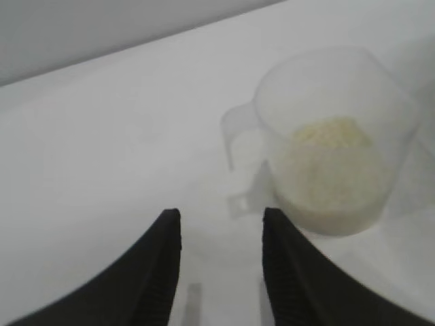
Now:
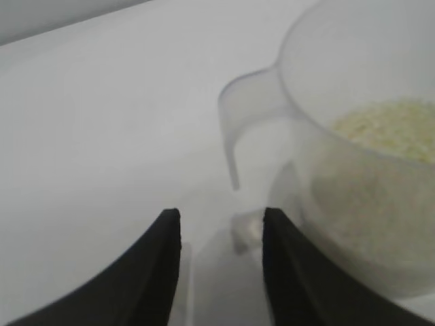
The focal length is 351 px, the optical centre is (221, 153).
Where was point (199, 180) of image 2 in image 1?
[202, 176]
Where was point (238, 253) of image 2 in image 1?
[232, 223]
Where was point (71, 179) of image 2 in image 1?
[105, 180]
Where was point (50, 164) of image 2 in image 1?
[86, 169]
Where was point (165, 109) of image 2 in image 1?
[172, 125]
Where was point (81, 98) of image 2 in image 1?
[104, 119]
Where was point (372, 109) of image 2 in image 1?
[317, 123]
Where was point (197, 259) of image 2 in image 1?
[204, 229]
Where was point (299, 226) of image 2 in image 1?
[273, 203]
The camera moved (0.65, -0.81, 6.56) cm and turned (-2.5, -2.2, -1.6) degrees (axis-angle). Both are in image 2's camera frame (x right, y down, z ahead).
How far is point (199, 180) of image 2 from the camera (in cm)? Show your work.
Same point in image 1: (202, 176)
Lens distortion: small
With the camera's turn undone = (202, 176) rotated by (2.5, 2.2, 1.6) degrees = (215, 160)
Parallax in y = 160 - 180 = -20 px
Pixels from centre = 160 - 153 = 7 px
Depth = (focal length * move down - pixels from centre * move ahead) / parallax = (351 * (-0.81) - 7 * 6.56) / (-20) = (-284.31 - 45.92) / (-20) = -330.23 / (-20) = 16.5 cm
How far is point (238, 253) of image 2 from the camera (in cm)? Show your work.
Same point in image 1: (232, 223)
Lens distortion: small
With the camera's turn undone = (232, 223) rotated by (2.5, 2.2, 1.6) degrees = (244, 208)
Parallax in y = 208 - 253 = -45 px
Pixels from centre = 208 - 153 = 55 px
Depth = (focal length * move down - pixels from centre * move ahead) / parallax = (351 * (-0.81) - 55 * 6.56) / (-45) = (-284.31 - 360.8) / (-45) = -645.11 / (-45) = 14.3 cm
